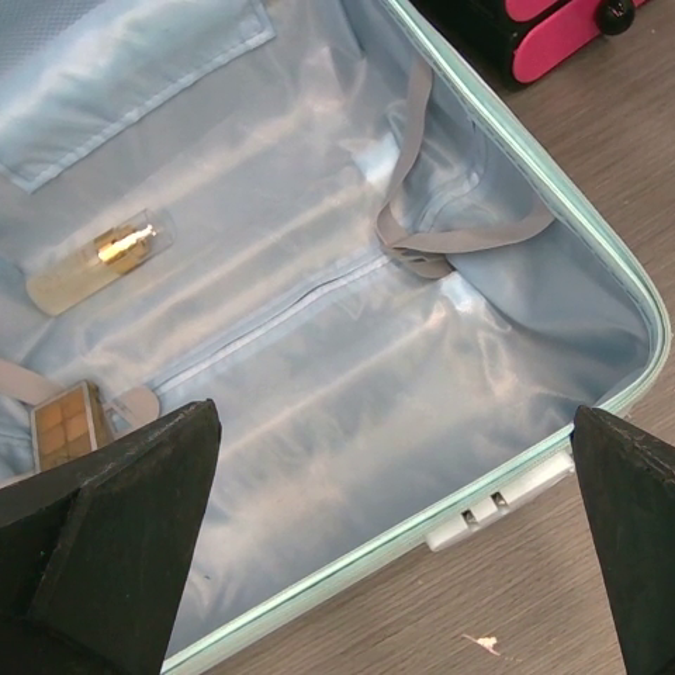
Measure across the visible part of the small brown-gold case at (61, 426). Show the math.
Real span ≈ 5.5 cm
Opposite edges: (34, 438), (103, 410)
Span in pixels = √((103 − 34)² + (438 − 410)²) = 74 px
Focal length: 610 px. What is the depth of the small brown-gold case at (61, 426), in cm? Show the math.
Depth = focal length × real span / span in pixels = 610 × 5.5 / 74 = 45.3 cm
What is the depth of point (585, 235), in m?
0.317
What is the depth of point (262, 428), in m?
0.431
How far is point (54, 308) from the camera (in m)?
0.508
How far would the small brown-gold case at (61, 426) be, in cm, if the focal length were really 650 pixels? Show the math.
Depth = focal length × real span / span in pixels = 650 × 5.5 / 74 = 48.3 cm
